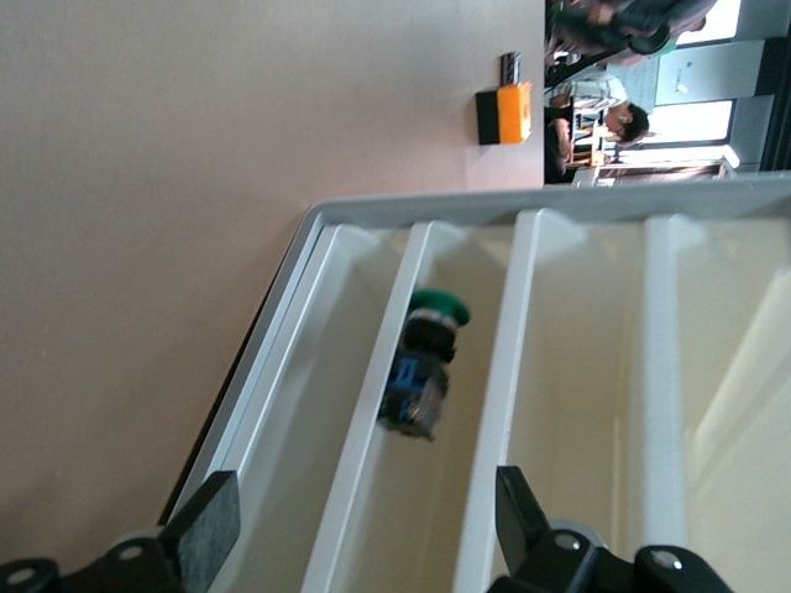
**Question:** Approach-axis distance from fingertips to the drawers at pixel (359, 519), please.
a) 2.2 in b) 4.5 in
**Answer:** a) 2.2 in

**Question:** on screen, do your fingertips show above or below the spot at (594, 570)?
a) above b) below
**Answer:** a) above

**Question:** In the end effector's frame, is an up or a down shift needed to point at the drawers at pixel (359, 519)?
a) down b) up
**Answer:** a) down

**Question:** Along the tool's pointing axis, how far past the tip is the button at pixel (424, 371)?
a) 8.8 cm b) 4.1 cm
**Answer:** a) 8.8 cm

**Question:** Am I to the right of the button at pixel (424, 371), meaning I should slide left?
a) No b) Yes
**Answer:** a) No

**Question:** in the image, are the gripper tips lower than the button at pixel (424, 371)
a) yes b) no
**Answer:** a) yes

